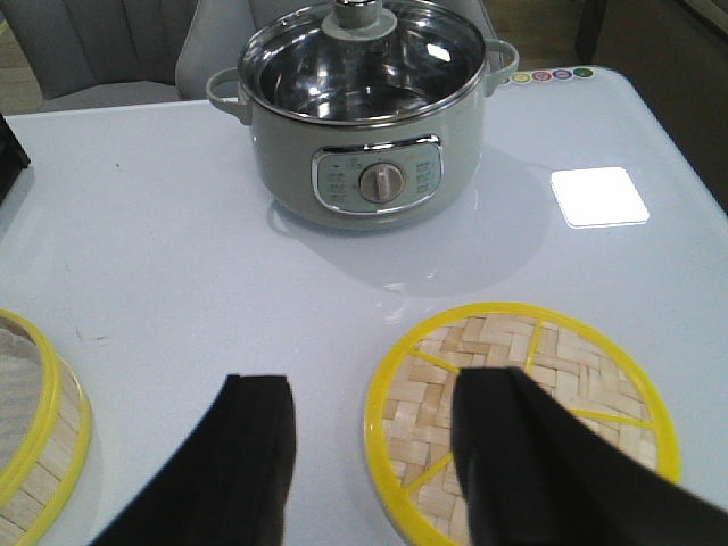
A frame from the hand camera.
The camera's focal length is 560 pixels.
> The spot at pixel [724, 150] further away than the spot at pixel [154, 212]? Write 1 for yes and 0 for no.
1
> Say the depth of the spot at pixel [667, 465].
0.384 metres
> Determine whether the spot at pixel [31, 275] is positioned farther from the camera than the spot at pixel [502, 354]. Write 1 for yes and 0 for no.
1
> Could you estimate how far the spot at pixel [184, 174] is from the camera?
0.666 metres
